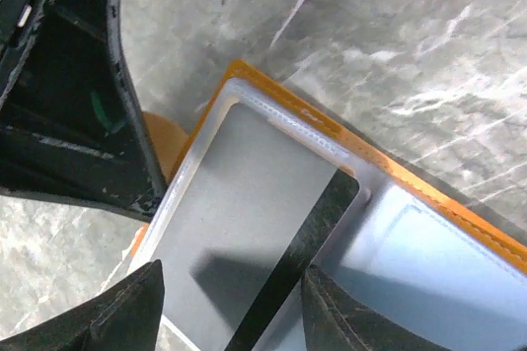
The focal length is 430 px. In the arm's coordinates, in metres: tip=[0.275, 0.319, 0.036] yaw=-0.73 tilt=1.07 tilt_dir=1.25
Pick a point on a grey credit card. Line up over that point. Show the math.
Grey credit card: at (245, 223)
Going straight down, the gripper lands at: (239, 272)
Offset right in the image: about 0.002 m
Offset up in the image: about 0.017 m
Image right, in the arm's axes = (cos(yaw), sin(yaw)) = (cos(-0.73), sin(-0.73)) = (0.745, -0.667)
Image up, in the arm's axes = (-sin(yaw), cos(yaw)) = (0.667, 0.745)
Move = offset right * image right + offset up * image up = 0.002 * (0.745, -0.667) + 0.017 * (0.667, 0.745) = (0.013, 0.011) m
Target = tip + move = (0.275, 0.319) + (0.013, 0.011) = (0.288, 0.330) m
Distance to move = sqrt(0.013^2 + 0.011^2) = 0.017 m
Lined up before the move (within 0.02 m)? 0.017 < 0.02, so yes
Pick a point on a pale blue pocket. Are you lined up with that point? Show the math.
Pale blue pocket: at (452, 282)
Going straight down, the gripper lands at: (239, 272)
Offset right in the image: about 0.069 m
Offset up in the image: about -0.002 m
Image right, in the arm's axes = (cos(yaw), sin(yaw)) = (cos(-0.73), sin(-0.73)) = (0.745, -0.667)
Image up, in the arm's axes = (-sin(yaw), cos(yaw)) = (0.667, 0.745)
Move = offset right * image right + offset up * image up = 0.069 * (0.745, -0.667) + (-0.002) * (0.667, 0.745) = (0.050, -0.048) m
Target = tip + move = (0.275, 0.319) + (0.050, -0.048) = (0.325, 0.271) m
Distance to move = sqrt(0.050^2 + (-0.048)^2) = 0.069 m
Lined up (within 0.02 m)? 0.069 >= 0.02, so no
